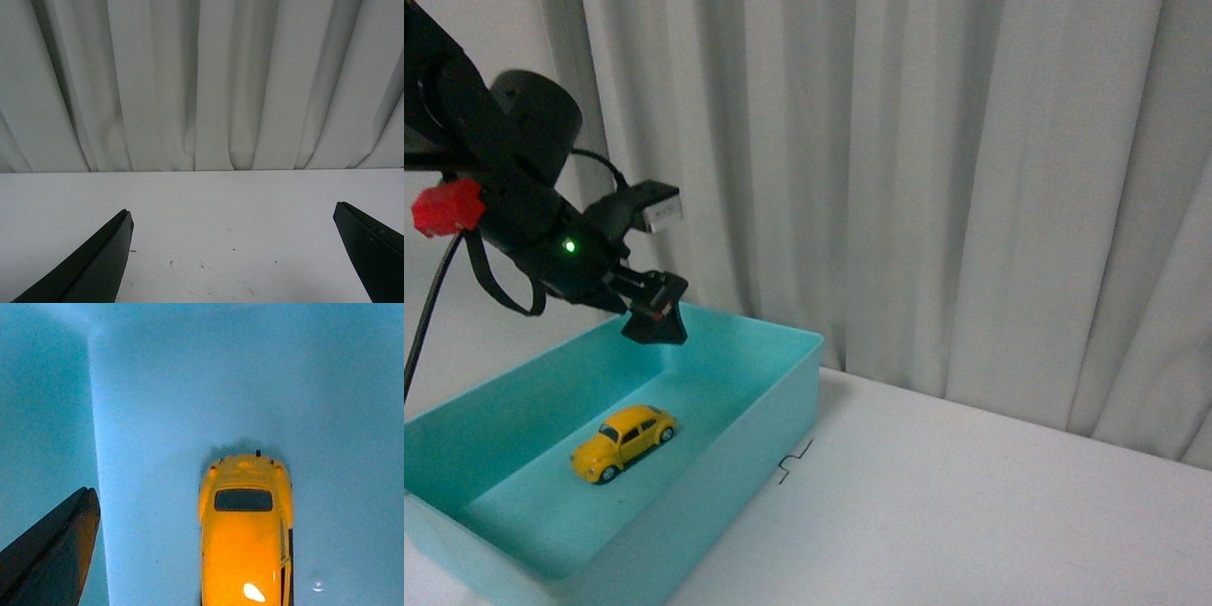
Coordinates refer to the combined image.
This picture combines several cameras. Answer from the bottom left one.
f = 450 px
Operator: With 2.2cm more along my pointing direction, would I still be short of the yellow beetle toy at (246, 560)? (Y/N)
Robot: Y
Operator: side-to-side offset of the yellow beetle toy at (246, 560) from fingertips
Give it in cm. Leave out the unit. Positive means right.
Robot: -0.3
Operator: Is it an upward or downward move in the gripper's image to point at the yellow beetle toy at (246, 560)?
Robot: down
